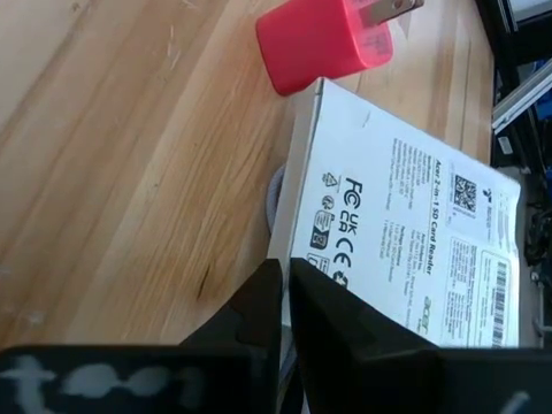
Q1. Along the camera's viewing axis, how much farther is pixel x=237, y=237 than pixel x=6, y=245? I need it in inches.
A1. About 2.0 in.

Q2. distance camera pixel x=547, y=46
I need it in inches.
A2. About 18.9 in.

Q3. which one closer to camera, pixel x=382, y=230 or pixel x=429, y=108?
A3. Pixel x=382, y=230.

Q4. What's the distance to pixel x=462, y=317 from the camera position? I need it in inches.
A4. About 5.8 in.

Q5. the depth at pixel x=16, y=262? I need it in inches.
A5. About 3.1 in.

Q6. In three-dimensional space, how far apart are pixel x=547, y=46 and pixel x=462, y=317? I need it in inches.
A6. About 19.2 in.

Q7. Give an estimate of the distance between pixel x=382, y=230 and pixel x=237, y=237. I need it in inches.
A7. About 2.0 in.

